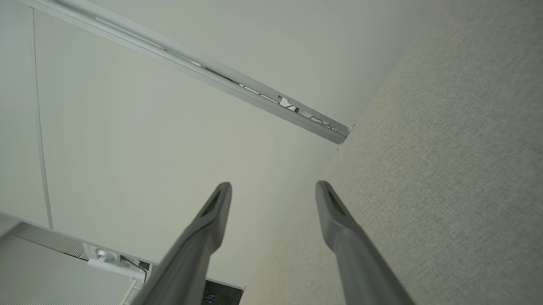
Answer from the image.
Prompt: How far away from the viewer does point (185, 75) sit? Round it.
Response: around 64 centimetres

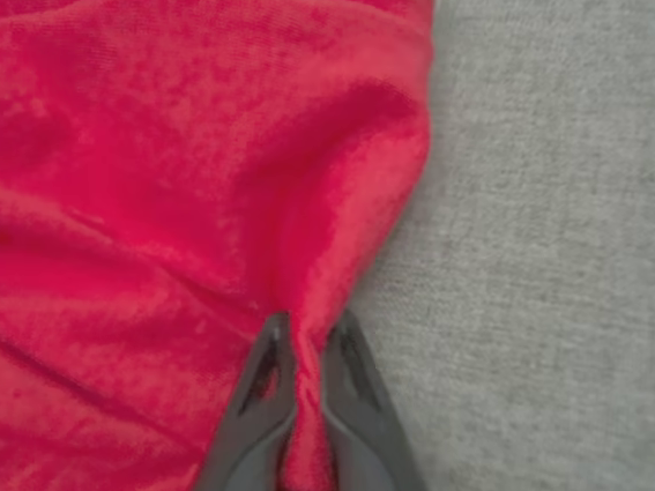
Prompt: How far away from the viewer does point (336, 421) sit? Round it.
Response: around 7 centimetres

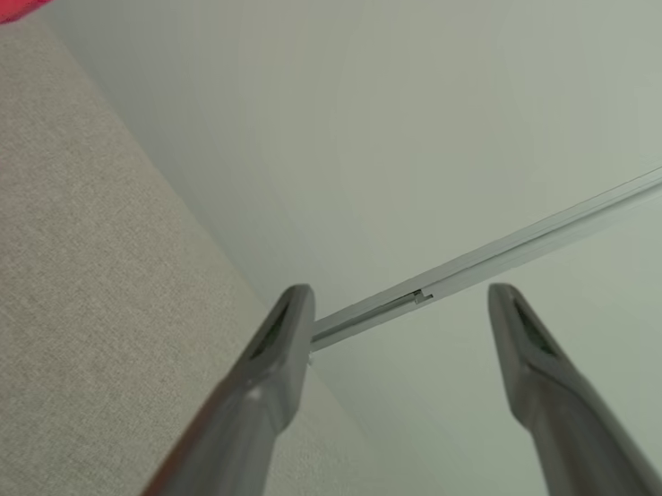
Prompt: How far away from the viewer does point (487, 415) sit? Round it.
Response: around 91 centimetres

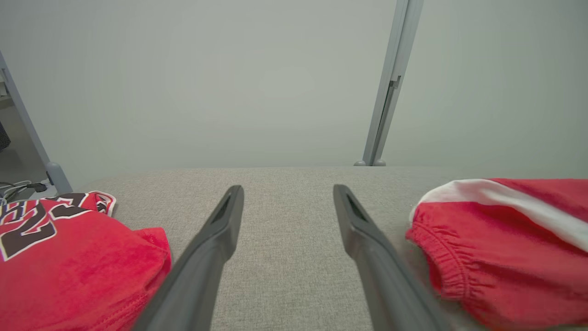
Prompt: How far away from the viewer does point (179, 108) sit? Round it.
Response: around 61 centimetres

